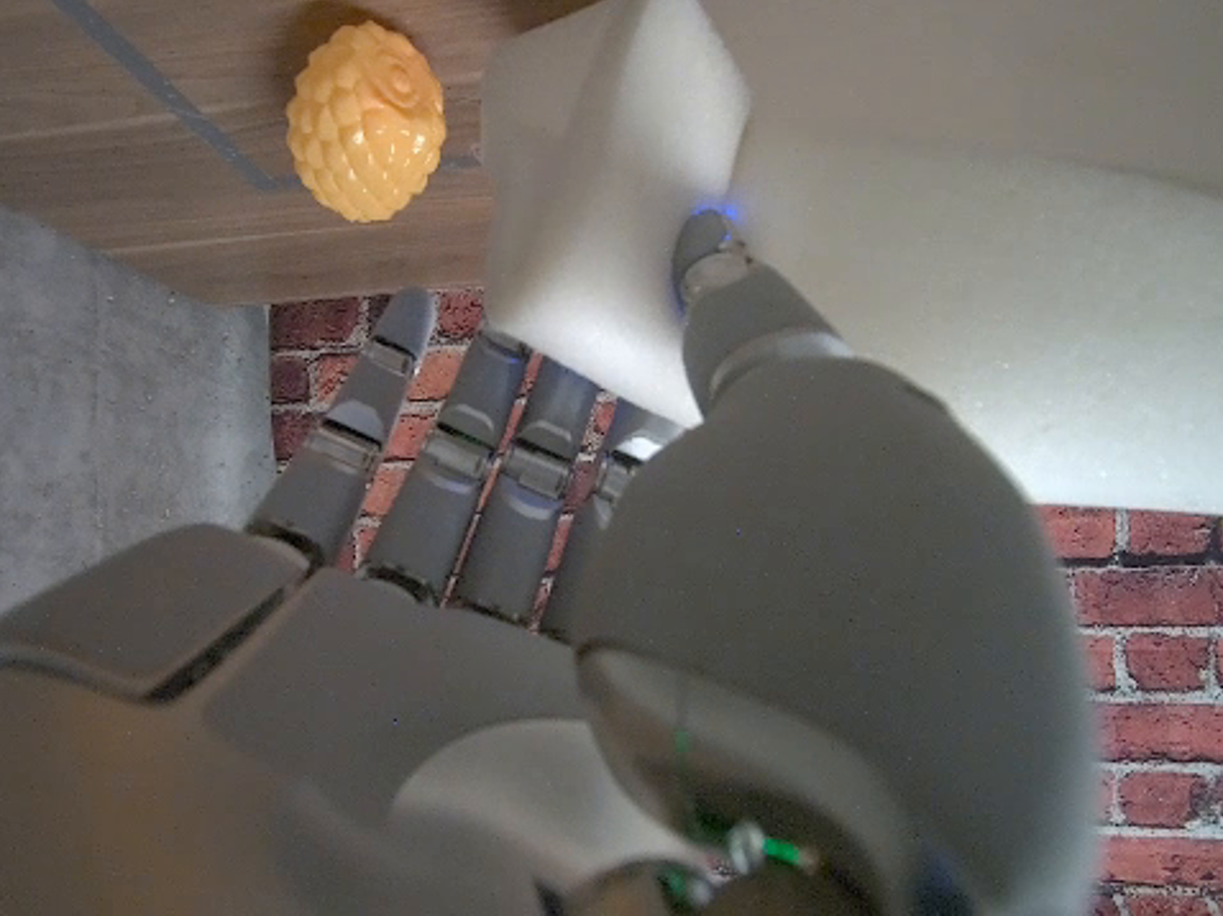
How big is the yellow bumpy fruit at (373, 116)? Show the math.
True size ≈ 9.4 cm
Edge pixels: (300, 178), (430, 70)
Size in the image = √((430 - 300)² + (178 - 70)²) = 169 px
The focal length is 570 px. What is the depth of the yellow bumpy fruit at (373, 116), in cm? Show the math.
Distance from the camera = focal length × true size / size in the image = 570 × 9.4 / 169 = 31.7 cm
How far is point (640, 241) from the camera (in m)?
0.12
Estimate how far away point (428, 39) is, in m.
0.34
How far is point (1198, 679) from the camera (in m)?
0.63
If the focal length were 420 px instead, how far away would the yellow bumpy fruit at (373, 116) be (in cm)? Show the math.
Distance from the camera = focal length × true size / size in the image = 420 × 9.4 / 169 = 23.4 cm
